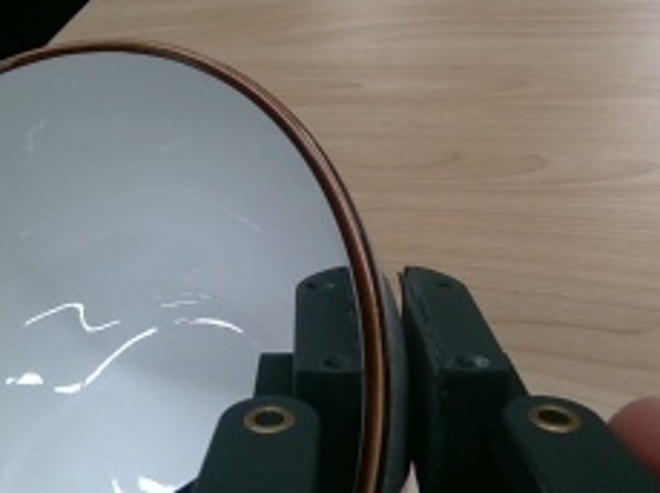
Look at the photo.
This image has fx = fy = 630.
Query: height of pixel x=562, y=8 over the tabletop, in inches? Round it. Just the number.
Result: 0
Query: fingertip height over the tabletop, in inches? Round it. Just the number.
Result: 5
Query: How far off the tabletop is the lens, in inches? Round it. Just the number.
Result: 9
